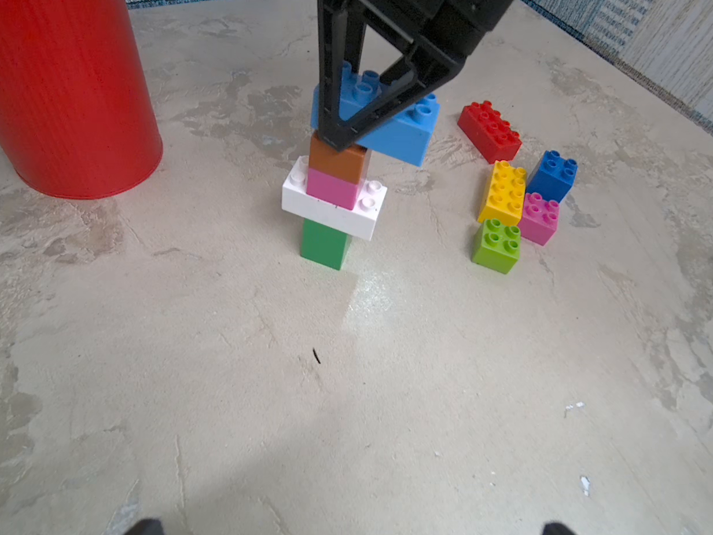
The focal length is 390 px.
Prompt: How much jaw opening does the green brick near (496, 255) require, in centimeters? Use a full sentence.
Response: From the image, the width of the green brick near (496, 255) is estimated at 3.7 centimeters.

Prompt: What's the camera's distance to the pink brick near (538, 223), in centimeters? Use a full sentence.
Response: The z-distance from the camera to the pink brick near (538, 223) is 33.6 centimeters.

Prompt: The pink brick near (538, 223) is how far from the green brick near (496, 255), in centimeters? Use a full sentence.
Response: The green brick near (496, 255) and the pink brick near (538, 223) sit about 5.9 centimeters from each other.

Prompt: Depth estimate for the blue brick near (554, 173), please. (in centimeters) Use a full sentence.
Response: The blue brick near (554, 173) is at a depth of 35.0 centimeters.

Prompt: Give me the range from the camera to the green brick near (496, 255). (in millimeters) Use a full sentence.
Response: From the viewpoint of this photo, the green brick near (496, 255) is 312 millimeters away.

